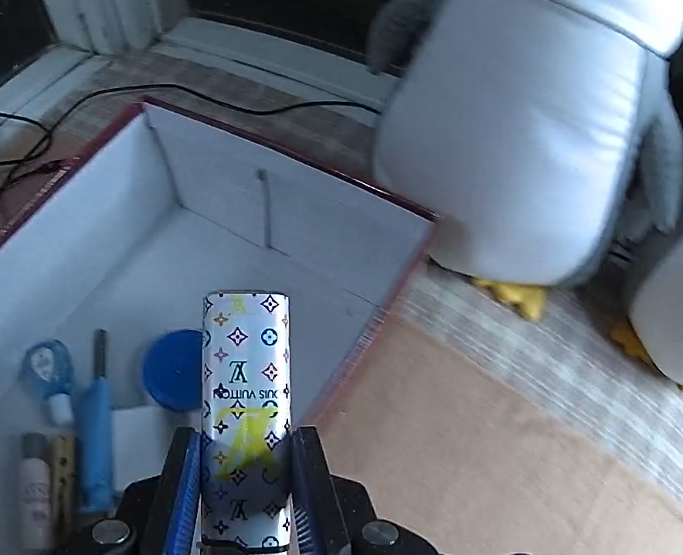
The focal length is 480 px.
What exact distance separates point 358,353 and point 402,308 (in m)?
0.135

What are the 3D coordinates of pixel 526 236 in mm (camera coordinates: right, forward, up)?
(110, 267, 25)

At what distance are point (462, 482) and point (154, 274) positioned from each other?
0.791ft

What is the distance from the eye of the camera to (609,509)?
0.251 m

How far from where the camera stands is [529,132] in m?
0.225

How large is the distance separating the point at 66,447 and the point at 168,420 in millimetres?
67

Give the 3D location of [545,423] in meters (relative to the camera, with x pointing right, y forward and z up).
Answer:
(0.135, 0.278, -0.089)

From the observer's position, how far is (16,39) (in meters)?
0.384

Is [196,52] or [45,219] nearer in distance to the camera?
[45,219]

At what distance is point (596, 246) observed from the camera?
0.913 ft

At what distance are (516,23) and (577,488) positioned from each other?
0.870ft

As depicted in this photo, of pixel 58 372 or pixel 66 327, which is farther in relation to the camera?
pixel 66 327

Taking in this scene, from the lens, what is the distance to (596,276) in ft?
1.137

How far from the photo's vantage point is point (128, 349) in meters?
0.278

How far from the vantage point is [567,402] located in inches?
11.37

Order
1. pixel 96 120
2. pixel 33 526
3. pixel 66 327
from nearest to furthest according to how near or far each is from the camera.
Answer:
pixel 33 526 → pixel 66 327 → pixel 96 120

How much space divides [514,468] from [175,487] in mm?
237

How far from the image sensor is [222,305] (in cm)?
12.1

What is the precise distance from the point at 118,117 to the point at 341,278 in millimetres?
171

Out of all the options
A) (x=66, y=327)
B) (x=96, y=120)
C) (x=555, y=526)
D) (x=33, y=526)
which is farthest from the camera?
(x=96, y=120)

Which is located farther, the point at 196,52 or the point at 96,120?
the point at 196,52

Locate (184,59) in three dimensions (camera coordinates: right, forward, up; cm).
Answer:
(-15.7, 45.4, 23.7)

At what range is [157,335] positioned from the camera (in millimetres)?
285
